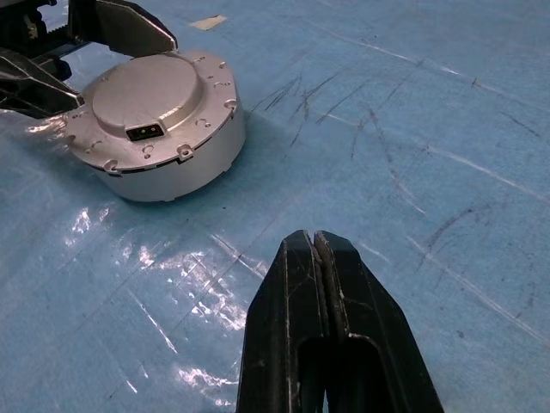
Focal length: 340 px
[INFO] camera-to-lid at column 156, row 94 distance (cm): 16.8
[INFO] pixel column 528, row 184 distance to camera (cm): 15.7
[INFO] pixel column 210, row 364 camera distance (cm): 13.9
[INFO] viewer distance to pixel column 318, row 399 (cm): 6.0
[INFO] pixel column 84, row 34 behind pixel column 18, row 320 (depth) (cm): 3.8
[INFO] pixel column 146, row 169/pixel column 260, row 15 closer to camera: pixel column 146, row 169
[INFO] line length the lid at column 156, row 94 to pixel column 318, row 399 (cm): 15.5
